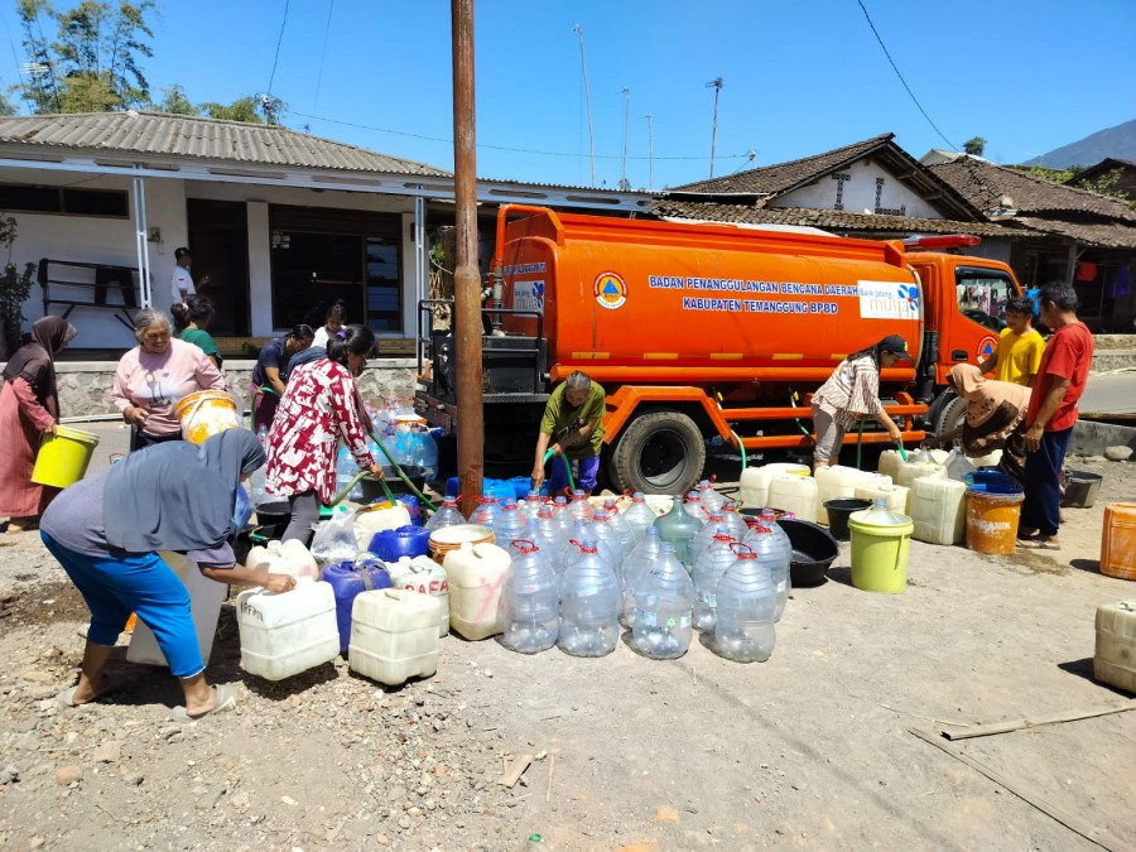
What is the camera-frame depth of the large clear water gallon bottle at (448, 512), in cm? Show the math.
Edges: (426, 526), (463, 516)
Actual size across the line of sight ≈ 26.7 cm
Apparent size = √((463 − 426)² + (526 − 516)²) = 38 px
Focal length ≈ 750 px
Distance = focal length × actual size ÷ apparent size = 750 × 26.7 ÷ 38 = 527.0 cm
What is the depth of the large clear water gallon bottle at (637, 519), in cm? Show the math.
Edges: (632, 493), (651, 526)
Actual size across the line of sight ≈ 26.5 cm
Apparent size = √((651 − 632)² + (526 − 493)²) = 38 px
Distance = focal length × actual size ÷ apparent size = 750 × 26.5 ÷ 38 = 523.0 cm
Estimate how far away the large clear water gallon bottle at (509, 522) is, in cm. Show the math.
Edges: (516, 501), (496, 544)
Actual size across the line of sight ≈ 31.4 cm
Apparent size = √((516 − 496)² + (544 − 501)²) = 47 px
Distance = focal length × actual size ÷ apparent size = 750 × 31.4 ÷ 47 = 501.1 cm
